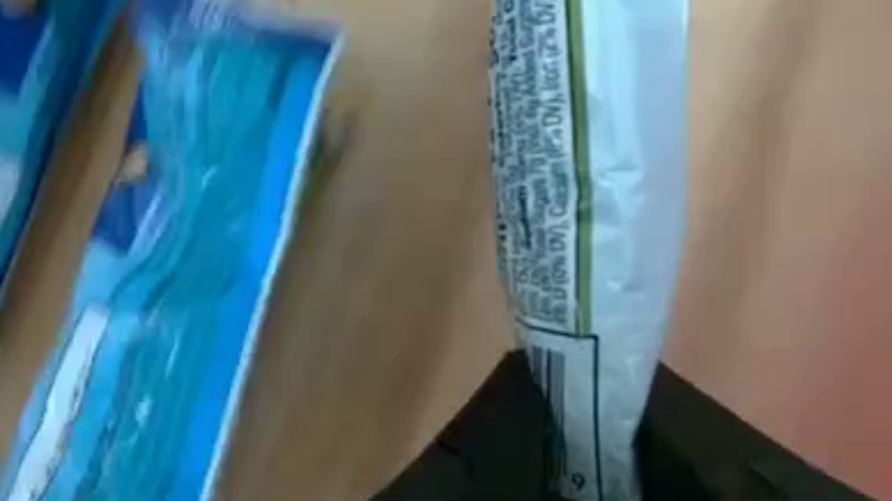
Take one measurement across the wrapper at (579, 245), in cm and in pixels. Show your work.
Physical span ~ 2.1 cm
Edges: (497, 245), (681, 245)
Span in the image = 681 - 497 = 184 px
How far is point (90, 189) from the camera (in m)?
0.131
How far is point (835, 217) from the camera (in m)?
0.135
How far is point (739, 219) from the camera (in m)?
0.135
